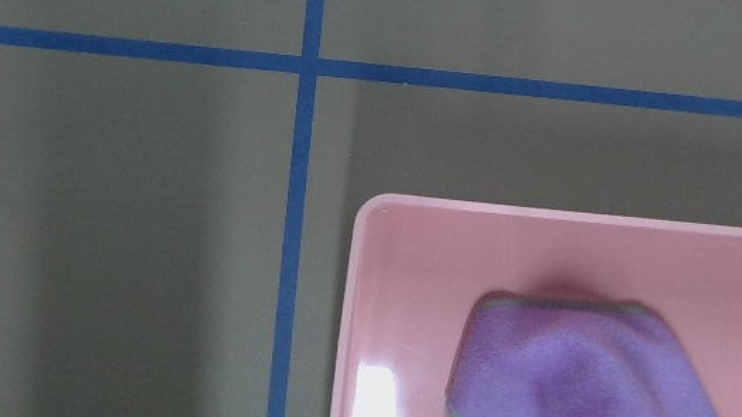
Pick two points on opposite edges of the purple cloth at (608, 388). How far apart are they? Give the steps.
Actual size: about 14.9 cm
Edge pixels: (449, 388), (703, 388)
Size in pixels = 703 - 449 = 254 px
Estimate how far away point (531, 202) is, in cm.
39.2
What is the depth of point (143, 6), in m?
0.371
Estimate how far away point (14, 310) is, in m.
0.361
